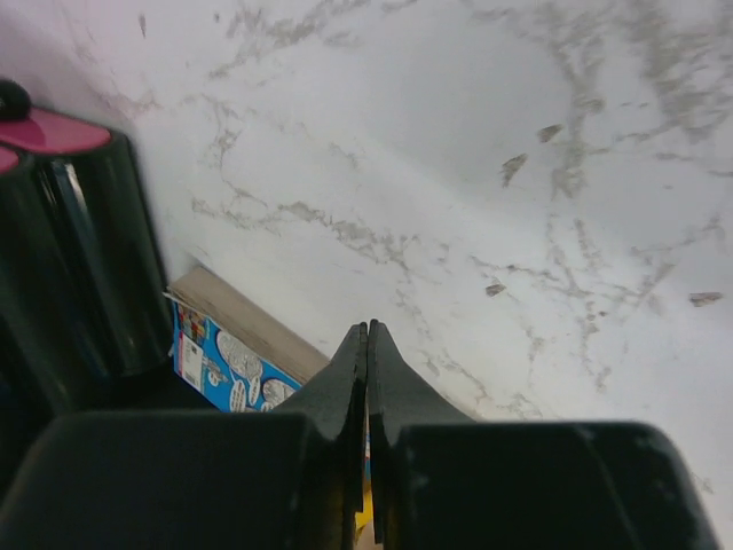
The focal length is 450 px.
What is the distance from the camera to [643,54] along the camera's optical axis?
15.1cm

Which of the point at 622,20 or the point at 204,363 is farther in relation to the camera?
the point at 204,363

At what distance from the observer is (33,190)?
266mm

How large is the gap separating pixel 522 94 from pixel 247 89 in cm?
14.7

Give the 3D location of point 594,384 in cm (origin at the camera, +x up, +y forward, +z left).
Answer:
(-5.3, 22.2, -11.0)

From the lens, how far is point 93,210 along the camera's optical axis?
0.301 meters

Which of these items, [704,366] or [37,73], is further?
[37,73]

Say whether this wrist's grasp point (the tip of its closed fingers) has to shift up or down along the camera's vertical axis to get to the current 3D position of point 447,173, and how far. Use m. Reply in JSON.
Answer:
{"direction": "up", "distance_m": 0.066}

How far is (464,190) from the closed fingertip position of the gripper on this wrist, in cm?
9.4

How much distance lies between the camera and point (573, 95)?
0.549ft

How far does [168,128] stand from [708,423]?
0.341 m

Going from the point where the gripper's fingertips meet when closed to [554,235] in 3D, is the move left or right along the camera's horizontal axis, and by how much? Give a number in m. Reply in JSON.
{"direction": "right", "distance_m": 0.081}

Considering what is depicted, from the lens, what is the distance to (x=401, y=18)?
0.185 m

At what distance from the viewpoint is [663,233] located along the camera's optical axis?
17.4 centimetres

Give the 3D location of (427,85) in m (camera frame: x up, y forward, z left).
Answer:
(0.083, 0.193, -0.024)

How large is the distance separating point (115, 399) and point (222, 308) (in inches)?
5.80

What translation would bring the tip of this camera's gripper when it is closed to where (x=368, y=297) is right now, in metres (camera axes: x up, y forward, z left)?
(0.006, 0.123, 0.001)

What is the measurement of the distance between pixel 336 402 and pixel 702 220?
0.159 metres

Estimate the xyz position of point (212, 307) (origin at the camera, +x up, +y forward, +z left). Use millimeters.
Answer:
(-22, 325, 116)

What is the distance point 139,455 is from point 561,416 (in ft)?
0.816

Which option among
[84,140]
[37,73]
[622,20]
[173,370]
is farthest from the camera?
[173,370]

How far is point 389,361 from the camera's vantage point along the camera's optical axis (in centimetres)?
10.9

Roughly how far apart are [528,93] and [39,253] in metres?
0.297

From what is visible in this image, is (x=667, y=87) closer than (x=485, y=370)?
Yes

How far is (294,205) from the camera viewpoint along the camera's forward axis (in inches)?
10.51

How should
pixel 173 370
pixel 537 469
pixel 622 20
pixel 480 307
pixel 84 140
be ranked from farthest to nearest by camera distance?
pixel 173 370, pixel 84 140, pixel 480 307, pixel 622 20, pixel 537 469

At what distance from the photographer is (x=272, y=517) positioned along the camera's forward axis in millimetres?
30
